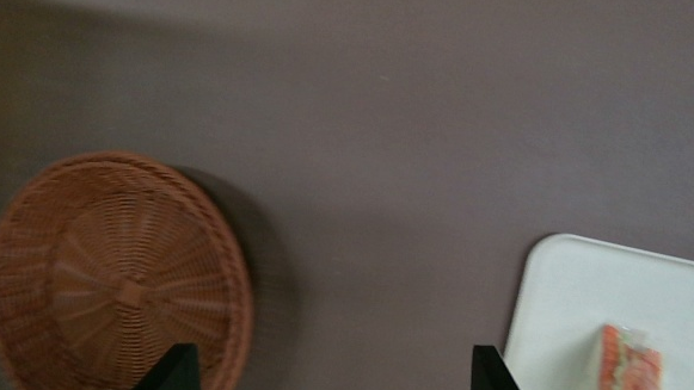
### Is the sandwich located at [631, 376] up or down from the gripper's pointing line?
Down

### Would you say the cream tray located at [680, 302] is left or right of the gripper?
Right

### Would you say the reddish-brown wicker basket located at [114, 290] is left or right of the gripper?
Left

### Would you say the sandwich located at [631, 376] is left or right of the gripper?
Right

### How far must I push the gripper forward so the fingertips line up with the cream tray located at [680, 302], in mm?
~236 millimetres

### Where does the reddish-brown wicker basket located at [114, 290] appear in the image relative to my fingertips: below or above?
Above

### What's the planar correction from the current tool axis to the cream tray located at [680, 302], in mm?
287 millimetres right, 78 millimetres down

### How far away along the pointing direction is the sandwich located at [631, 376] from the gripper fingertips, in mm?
~186 millimetres

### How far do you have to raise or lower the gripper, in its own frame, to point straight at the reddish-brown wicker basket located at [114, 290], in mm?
94 millimetres down

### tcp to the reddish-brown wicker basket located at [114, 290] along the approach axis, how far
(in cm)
~31.3 centimetres

